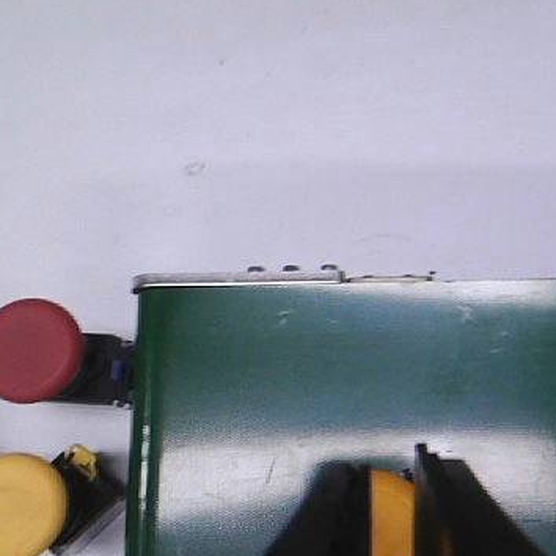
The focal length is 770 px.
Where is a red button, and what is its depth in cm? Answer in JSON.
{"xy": [32, 344], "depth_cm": 27.5}
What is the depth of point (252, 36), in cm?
37.6
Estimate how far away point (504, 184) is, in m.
0.36
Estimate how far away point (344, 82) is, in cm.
37.3
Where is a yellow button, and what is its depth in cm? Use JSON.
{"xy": [10, 514], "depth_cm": 26.6}
